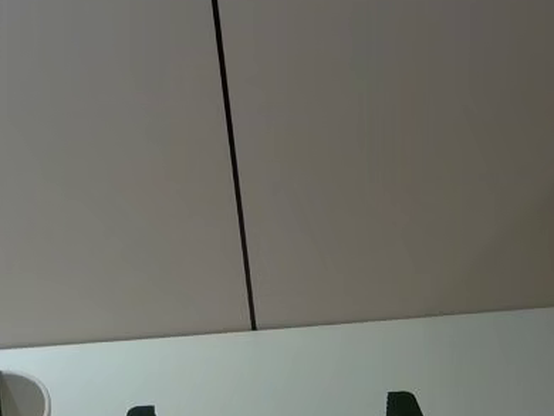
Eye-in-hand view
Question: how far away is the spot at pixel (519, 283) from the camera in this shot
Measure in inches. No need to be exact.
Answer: 20in

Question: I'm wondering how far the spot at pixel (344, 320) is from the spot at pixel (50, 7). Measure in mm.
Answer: 351mm

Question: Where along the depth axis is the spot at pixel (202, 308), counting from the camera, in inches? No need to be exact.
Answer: 20in

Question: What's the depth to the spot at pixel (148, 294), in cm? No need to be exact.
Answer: 50cm

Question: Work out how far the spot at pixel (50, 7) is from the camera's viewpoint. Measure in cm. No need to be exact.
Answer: 40cm

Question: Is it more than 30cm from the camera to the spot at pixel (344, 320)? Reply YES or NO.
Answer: YES

